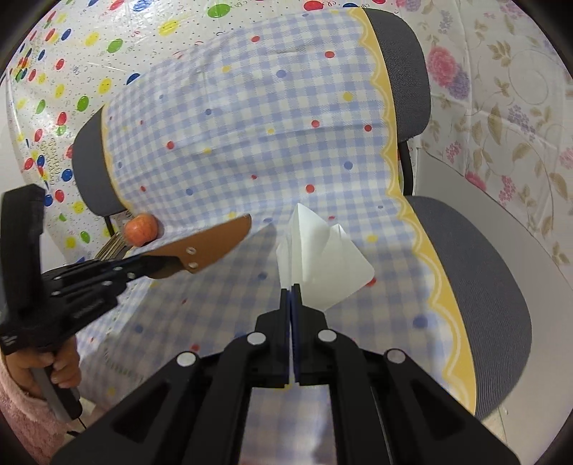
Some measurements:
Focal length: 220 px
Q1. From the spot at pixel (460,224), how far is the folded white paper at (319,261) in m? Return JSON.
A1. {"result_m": 0.238}

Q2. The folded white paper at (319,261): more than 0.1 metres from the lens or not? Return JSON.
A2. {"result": true}

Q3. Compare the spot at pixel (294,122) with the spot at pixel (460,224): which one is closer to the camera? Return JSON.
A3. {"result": "spot at pixel (460,224)"}

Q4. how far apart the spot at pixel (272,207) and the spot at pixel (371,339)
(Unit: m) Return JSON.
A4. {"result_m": 0.278}

